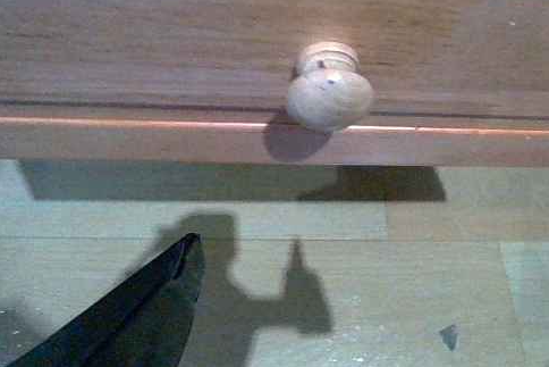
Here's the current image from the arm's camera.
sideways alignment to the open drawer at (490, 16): 0.033 metres right.
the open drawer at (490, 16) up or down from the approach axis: Up.
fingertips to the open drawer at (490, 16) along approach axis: 0.053 metres.
